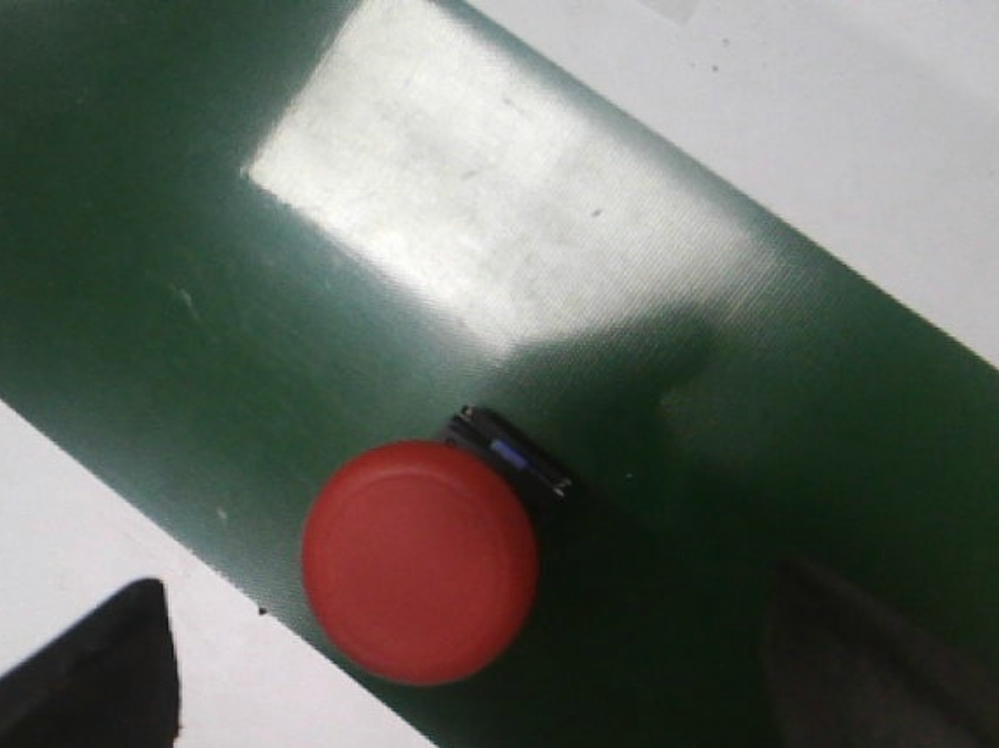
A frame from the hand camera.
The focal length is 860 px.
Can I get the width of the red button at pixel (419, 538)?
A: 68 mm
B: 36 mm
B

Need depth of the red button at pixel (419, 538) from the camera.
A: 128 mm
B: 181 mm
A

